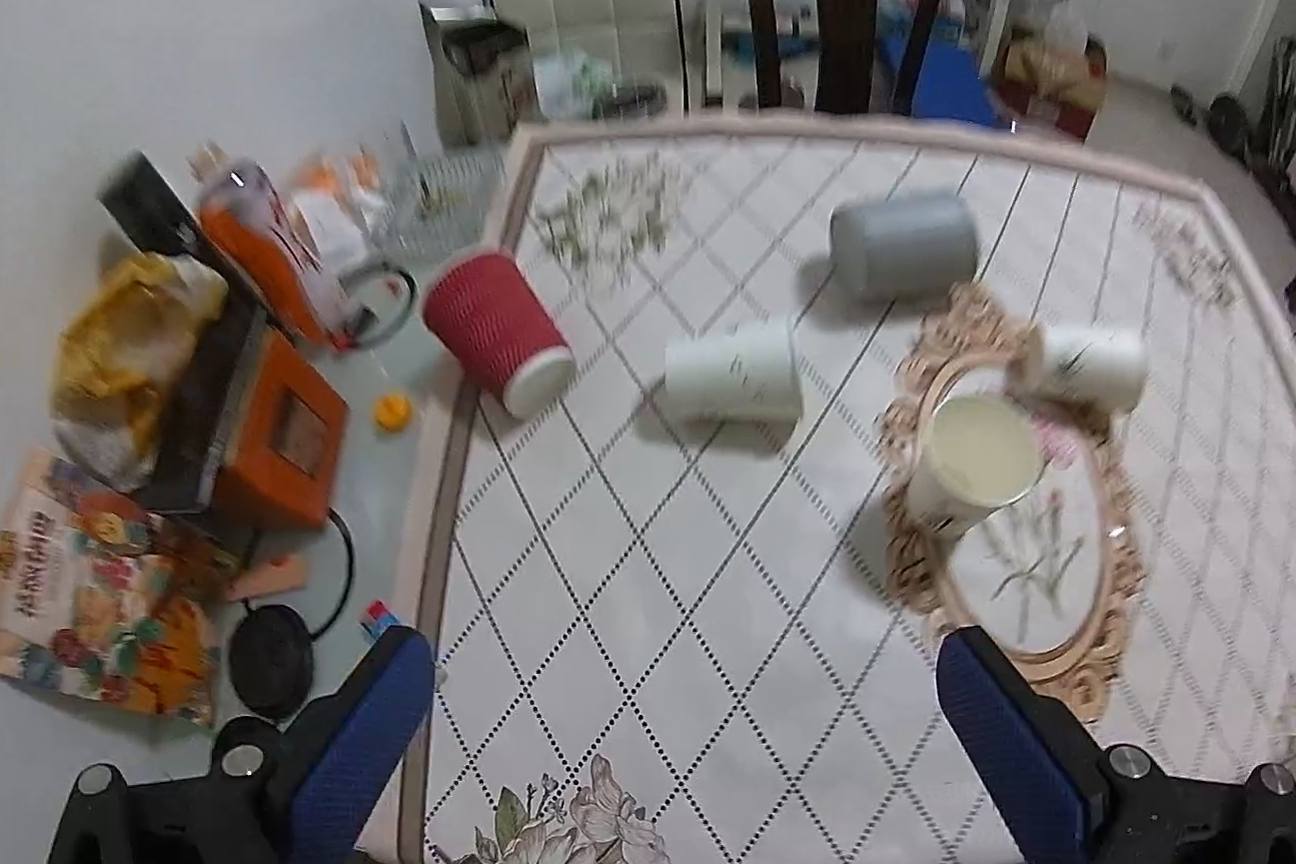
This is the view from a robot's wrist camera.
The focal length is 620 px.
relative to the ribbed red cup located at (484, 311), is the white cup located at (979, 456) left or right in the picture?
right
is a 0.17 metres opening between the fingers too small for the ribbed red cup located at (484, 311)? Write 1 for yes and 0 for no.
0
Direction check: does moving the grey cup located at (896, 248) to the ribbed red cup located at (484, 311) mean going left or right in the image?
left
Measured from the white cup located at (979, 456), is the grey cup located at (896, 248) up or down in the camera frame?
up
